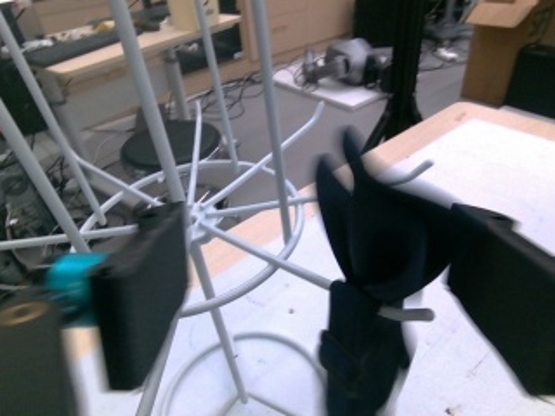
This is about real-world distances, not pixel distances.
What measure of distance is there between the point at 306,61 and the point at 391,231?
2.80m

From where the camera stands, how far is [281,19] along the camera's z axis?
289.5cm

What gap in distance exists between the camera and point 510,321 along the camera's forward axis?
0.07 meters

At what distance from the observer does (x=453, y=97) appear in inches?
91.57

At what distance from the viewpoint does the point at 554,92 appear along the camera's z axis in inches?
73.91

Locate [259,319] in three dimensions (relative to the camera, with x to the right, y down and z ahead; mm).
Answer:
(-18, 109, 366)

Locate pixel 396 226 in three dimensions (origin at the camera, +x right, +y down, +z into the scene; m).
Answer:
(0.031, 0.005, 0.097)

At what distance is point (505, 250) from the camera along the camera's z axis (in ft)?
0.24

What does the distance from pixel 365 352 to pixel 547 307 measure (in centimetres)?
8.2

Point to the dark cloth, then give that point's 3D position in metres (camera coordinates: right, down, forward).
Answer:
[373,260], at (0.027, 0.015, 0.105)

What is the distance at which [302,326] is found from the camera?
356 mm

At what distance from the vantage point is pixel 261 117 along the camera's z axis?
230.4 centimetres

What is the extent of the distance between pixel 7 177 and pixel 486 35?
7.839 feet

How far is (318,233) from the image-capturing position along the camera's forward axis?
1.500 feet

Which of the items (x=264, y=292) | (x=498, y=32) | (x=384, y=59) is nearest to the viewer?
(x=264, y=292)

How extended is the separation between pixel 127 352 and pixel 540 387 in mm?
73

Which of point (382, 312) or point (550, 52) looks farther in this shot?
point (550, 52)

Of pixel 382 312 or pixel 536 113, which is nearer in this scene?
pixel 382 312
